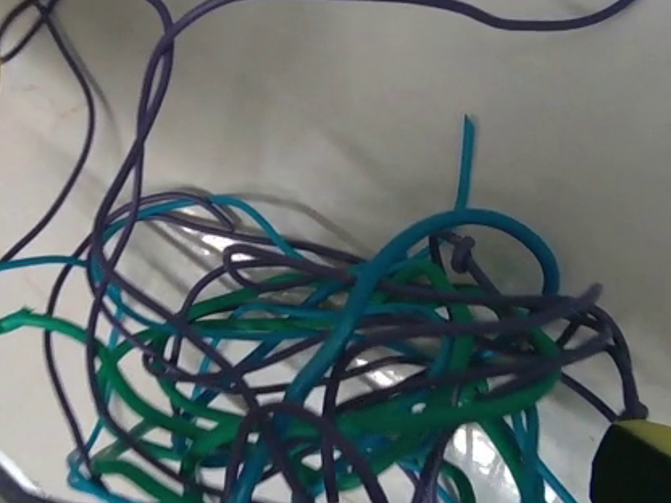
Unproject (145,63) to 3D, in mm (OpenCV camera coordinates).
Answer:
(-47, -47, 152)

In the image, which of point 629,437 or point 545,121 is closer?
point 629,437

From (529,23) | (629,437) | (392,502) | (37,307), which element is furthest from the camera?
(37,307)

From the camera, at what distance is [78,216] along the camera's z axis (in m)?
0.166

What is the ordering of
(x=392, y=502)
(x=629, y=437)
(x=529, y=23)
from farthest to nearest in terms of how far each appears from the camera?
(x=392, y=502) → (x=529, y=23) → (x=629, y=437)

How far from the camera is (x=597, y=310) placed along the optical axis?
0.129 metres

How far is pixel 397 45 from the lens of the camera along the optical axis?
13.4 centimetres

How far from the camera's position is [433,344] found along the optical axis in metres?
0.138

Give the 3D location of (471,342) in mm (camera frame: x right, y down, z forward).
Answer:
(25, 17, 123)

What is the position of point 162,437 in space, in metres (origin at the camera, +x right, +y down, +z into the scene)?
(-0.047, 0.050, 0.170)

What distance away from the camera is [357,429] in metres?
0.123

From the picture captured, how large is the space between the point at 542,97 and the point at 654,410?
0.215ft

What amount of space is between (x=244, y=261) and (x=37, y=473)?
0.102 meters

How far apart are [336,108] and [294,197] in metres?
0.022

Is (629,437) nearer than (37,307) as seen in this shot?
Yes

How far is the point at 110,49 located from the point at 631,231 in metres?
0.126

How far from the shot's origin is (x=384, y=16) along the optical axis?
0.438ft

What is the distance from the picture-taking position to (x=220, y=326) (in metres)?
0.151

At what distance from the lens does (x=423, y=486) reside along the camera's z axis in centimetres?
13.8

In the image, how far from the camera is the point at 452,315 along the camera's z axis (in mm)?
128

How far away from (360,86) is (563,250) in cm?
5.4

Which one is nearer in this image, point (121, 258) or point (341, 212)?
point (341, 212)

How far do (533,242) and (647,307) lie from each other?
0.025m
